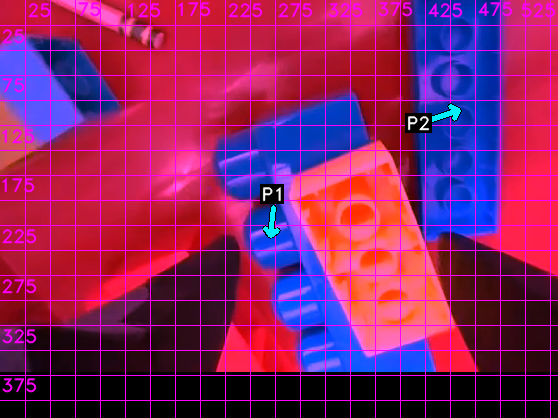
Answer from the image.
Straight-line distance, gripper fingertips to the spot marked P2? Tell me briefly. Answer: 0.077 m, roughly.
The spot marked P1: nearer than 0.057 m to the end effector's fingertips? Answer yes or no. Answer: yes
